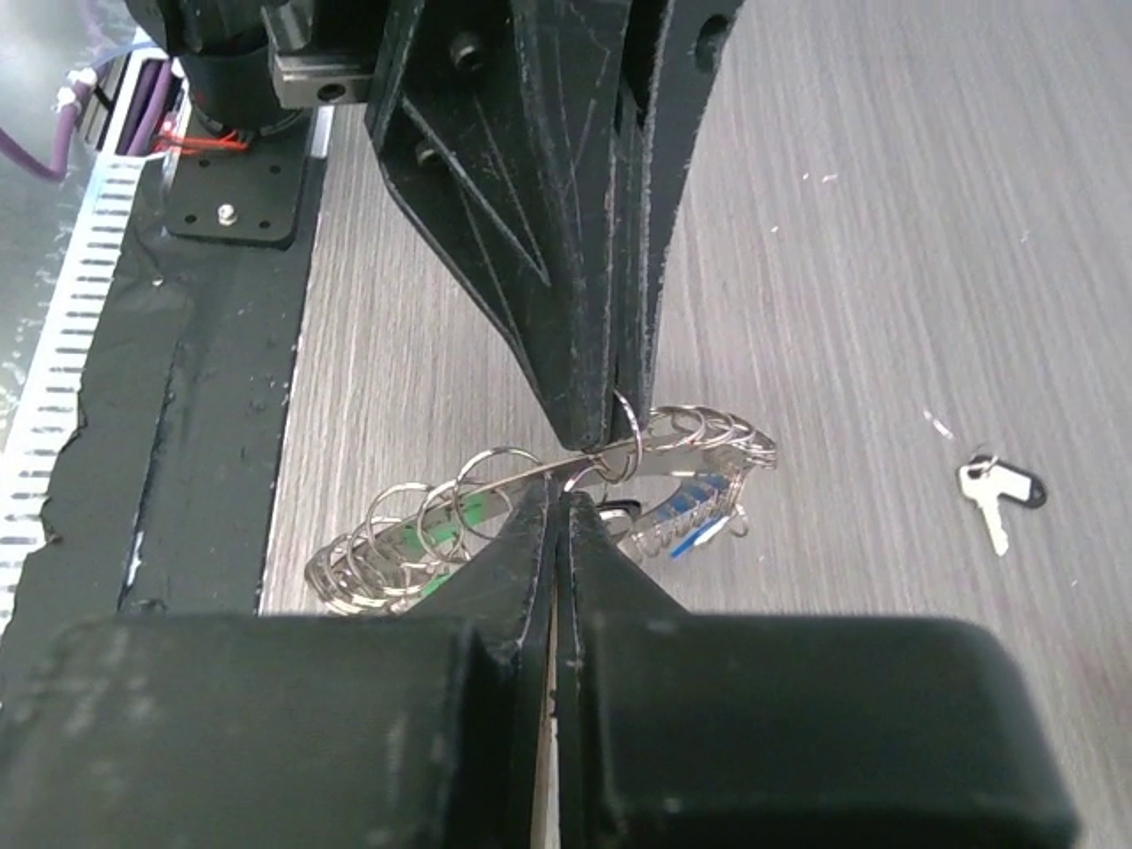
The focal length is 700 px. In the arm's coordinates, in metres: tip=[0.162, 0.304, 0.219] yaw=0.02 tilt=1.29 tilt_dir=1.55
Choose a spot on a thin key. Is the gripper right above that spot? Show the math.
Thin key: at (977, 481)
Where the gripper would land: (498, 629)
Error right in the picture ≈ 0.271 m
Error up in the picture ≈ 0.086 m
Picture right, in the arm's axes = (cos(yaw), sin(yaw)) = (cos(0.02), sin(0.02)) = (1.000, 0.020)
Picture up, in the arm's axes = (-sin(yaw), cos(yaw)) = (-0.020, 1.000)
Move = error right · picture right + error up · picture up = 0.271 · (1.000, 0.020) + 0.086 · (-0.020, 1.000) = (0.269, 0.091) m
Target = tip + move = (0.162, 0.304) + (0.269, 0.091) = (0.431, 0.395) m
Length of the move = √(0.269² + 0.091²) = 0.284 m
Lined up (within 0.02 m)? 0.284 ≥ 0.02, so no
